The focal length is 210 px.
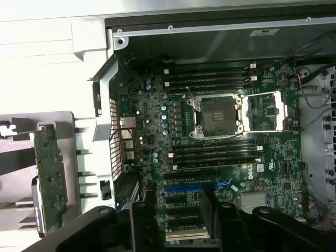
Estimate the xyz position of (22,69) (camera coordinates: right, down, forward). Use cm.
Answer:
(-26.0, -10.6, 36.6)

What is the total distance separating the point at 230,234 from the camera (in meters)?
0.08

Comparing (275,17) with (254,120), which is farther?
(254,120)

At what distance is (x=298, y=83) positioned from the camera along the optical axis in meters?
0.36

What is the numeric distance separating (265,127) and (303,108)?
0.08 meters

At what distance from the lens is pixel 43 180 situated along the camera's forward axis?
295 millimetres

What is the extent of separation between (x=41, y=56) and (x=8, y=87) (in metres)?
0.08

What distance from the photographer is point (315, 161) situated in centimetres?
36.7

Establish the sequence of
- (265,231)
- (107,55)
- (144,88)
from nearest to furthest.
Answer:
(265,231) < (107,55) < (144,88)

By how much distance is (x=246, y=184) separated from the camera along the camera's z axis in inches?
14.09

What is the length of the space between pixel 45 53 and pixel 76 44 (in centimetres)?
21.6

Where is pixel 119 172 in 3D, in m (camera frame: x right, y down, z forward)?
(-0.069, 0.062, 0.298)

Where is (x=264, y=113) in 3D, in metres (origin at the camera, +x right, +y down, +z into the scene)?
(0.168, -0.027, 0.355)

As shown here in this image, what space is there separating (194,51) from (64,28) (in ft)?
0.79

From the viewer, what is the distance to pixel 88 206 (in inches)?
14.71

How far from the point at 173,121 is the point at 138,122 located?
59 mm

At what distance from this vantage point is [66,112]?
36.5cm

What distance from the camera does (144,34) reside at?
0.20 metres

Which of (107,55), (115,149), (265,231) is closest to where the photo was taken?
(265,231)

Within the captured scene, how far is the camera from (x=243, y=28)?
0.666 feet

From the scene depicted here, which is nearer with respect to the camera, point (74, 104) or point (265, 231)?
point (265, 231)

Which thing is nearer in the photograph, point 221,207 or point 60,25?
point 221,207

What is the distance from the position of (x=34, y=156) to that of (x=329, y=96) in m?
0.52
